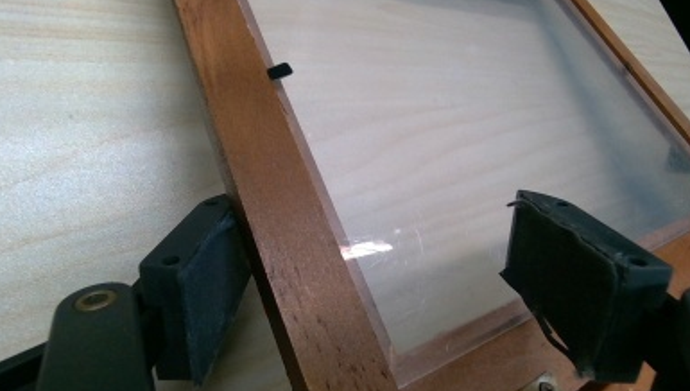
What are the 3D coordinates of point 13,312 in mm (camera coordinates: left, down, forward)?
(73, 26, 85)

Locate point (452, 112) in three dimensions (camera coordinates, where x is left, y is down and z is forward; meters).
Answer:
(-0.050, -0.039, 0.182)

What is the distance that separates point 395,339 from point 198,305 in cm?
6.2

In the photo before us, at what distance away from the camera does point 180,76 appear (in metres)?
0.124

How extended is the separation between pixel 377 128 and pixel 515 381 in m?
0.101

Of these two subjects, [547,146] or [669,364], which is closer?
[669,364]

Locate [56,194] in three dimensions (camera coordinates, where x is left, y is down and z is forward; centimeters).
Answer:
(7.2, 0.0, 9.7)

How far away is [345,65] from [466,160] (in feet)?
0.223

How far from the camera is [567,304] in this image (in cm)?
7.7

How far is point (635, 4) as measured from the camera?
37.3cm

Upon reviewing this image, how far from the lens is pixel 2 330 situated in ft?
0.274

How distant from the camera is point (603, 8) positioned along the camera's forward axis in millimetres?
330

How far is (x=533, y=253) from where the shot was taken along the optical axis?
0.291 feet

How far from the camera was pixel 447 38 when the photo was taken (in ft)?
0.663

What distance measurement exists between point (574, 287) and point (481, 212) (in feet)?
0.307

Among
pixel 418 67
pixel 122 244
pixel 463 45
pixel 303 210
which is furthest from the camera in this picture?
pixel 463 45

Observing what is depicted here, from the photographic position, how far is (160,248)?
0.067 meters

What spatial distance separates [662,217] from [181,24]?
282 millimetres

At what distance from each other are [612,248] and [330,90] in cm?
11.0

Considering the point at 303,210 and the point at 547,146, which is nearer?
the point at 303,210

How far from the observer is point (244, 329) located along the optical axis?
0.348 ft

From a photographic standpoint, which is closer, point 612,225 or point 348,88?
point 348,88

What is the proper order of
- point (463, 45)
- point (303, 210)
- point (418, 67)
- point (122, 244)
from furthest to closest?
point (463, 45)
point (418, 67)
point (122, 244)
point (303, 210)
